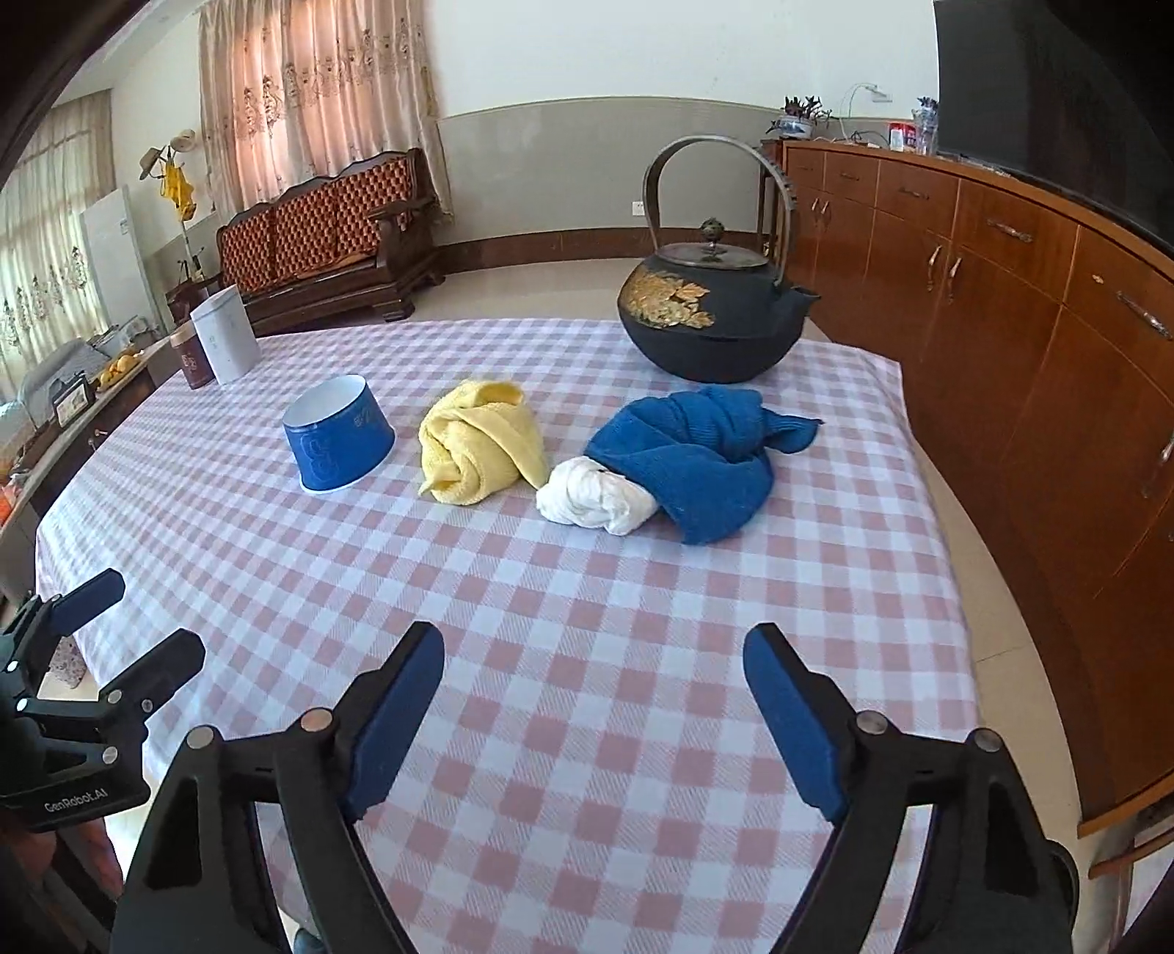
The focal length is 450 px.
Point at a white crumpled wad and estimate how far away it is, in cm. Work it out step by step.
Location: (595, 500)
Opposite edges: (549, 478), (639, 527)
Size in pixels = √((639 − 549)² + (527 − 478)²) = 102 px
True size ≈ 5.0 cm
Depth = focal length × true size / size in pixels = 450 × 5.0 / 102 = 22.1 cm
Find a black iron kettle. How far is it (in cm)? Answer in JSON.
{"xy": [709, 331], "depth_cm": 27.9}
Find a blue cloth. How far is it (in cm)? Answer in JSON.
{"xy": [698, 456], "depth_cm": 21.8}
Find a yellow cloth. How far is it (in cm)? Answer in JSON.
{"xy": [481, 445], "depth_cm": 23.9}
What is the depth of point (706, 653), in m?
0.179
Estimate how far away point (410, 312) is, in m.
1.861
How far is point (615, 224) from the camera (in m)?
2.150
